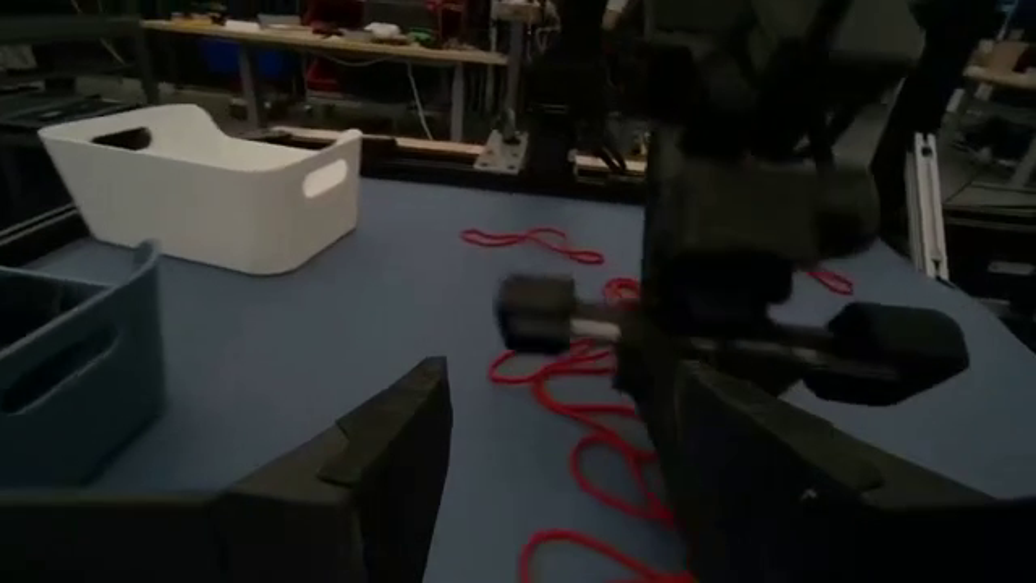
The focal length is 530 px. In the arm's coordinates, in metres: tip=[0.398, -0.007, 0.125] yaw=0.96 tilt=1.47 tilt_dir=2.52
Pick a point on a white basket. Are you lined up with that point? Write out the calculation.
White basket: pixel (243, 203)
Where the gripper would land, going straight down: below the picture
Error right in the picture ~ -0.189 m
Error up in the picture ~ 0.246 m
Picture right, in the arm's axes = (cos(yaw), sin(yaw)) = (cos(0.96), sin(0.96)) = (0.574, 0.819)
Picture up, in the arm's axes = (-sin(yaw), cos(yaw)) = (-0.819, 0.574)
Move = error right * picture right + error up * picture up = -0.189 * (0.574, 0.819) + 0.246 * (-0.819, 0.574) = (-0.310, -0.014) m
Goal = tip + move = (0.398, -0.007) + (-0.310, -0.014) = (0.088, -0.021) m
Distance to move = sqrt((-0.310)**2 + (-0.014)**2) = 0.310 m
Lined up (within 0.02 m)? 0.310 >= 0.02, so no
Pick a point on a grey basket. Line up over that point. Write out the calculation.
Grey basket: pixel (81, 334)
Where the gripper would land, going straight down: below the picture
Error right in the picture ~ -0.170 m
Error up in the picture ~ 0.077 m
Picture right, in the arm's axes = (cos(yaw), sin(yaw)) = (cos(0.96), sin(0.96)) = (0.574, 0.819)
Picture up, in the arm's axes = (-sin(yaw), cos(yaw)) = (-0.819, 0.574)
Move = error right * picture right + error up * picture up = -0.170 * (0.574, 0.819) + 0.077 * (-0.819, 0.574) = (-0.161, -0.095) m
Goal = tip + move = (0.398, -0.007) + (-0.161, -0.095) = (0.237, -0.102) m
Distance to move = sqrt((-0.161)**2 + (-0.095)**2) = 0.187 m
Lined up before moving (within 0.02 m)? 0.187 >= 0.02, so no
